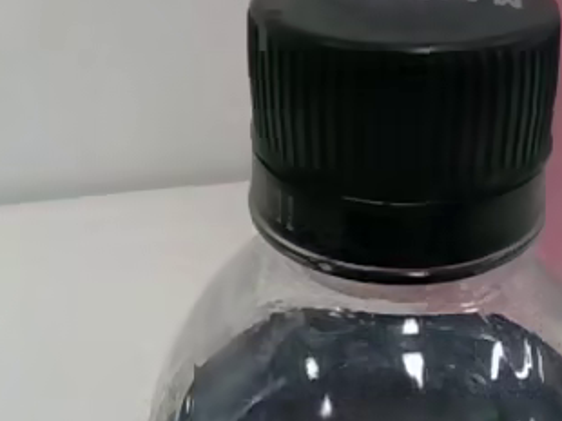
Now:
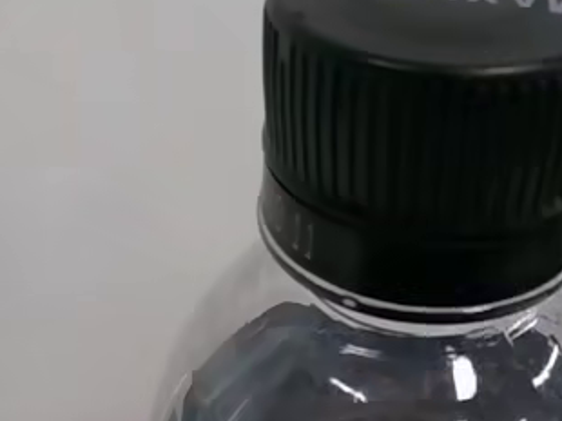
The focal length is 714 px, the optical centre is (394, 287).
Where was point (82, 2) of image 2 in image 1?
out of view
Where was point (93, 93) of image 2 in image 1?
out of view
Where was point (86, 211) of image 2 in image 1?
out of view
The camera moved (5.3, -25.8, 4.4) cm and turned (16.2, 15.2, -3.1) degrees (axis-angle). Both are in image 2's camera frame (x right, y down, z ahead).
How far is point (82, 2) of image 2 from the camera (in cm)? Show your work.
In image 1: out of view, so can't triangulate
Estimated depth ≈ 22.3 cm
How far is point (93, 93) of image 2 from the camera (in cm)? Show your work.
In image 1: out of view, so can't triangulate
Estimated depth ≈ 23.3 cm
